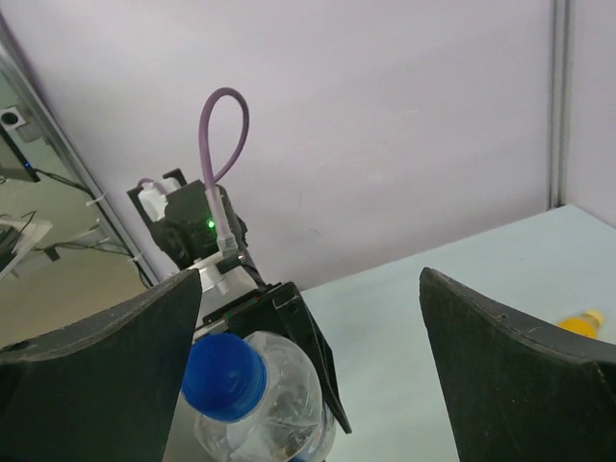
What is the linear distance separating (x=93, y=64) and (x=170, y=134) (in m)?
0.179

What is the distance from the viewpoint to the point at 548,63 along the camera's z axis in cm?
79.6

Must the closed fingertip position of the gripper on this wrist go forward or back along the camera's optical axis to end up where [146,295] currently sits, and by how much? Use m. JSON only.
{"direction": "back", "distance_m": 0.036}

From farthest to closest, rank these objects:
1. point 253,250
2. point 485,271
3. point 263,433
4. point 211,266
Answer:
point 253,250 → point 485,271 → point 211,266 → point 263,433

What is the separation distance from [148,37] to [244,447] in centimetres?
73.7

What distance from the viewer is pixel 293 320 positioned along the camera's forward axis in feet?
0.964

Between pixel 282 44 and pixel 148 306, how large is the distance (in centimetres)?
72.7

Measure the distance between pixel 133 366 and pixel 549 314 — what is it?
2.467ft

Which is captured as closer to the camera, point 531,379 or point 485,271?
point 531,379

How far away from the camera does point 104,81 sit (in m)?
0.714

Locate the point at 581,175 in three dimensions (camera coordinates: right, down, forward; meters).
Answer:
(0.616, -0.132, 0.851)

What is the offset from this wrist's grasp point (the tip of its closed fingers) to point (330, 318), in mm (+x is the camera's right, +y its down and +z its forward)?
(41, 170, 683)

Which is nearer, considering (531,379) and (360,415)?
(531,379)

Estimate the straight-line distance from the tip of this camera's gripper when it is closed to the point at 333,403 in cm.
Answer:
18.7

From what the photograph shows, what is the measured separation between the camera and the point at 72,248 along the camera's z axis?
2.731 feet

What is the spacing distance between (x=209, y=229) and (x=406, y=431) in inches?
18.15

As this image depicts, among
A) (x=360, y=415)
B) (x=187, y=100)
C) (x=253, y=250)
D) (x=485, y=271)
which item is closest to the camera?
(x=360, y=415)

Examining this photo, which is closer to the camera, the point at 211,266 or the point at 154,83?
the point at 211,266

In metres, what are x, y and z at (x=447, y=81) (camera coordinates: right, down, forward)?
(0.285, -0.322, 0.792)

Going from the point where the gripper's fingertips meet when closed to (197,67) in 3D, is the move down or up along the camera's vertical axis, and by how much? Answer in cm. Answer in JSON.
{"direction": "up", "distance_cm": 33.7}

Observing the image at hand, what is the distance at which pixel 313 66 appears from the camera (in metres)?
0.747

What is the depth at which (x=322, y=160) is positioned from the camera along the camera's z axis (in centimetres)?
84.7

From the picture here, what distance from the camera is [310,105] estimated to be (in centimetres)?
78.5

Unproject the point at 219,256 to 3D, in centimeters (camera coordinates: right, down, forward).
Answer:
(-6.3, 1.6, 25.7)

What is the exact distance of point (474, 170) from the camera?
2.962 feet

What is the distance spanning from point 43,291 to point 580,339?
1098 millimetres

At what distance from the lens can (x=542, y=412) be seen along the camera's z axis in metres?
0.069
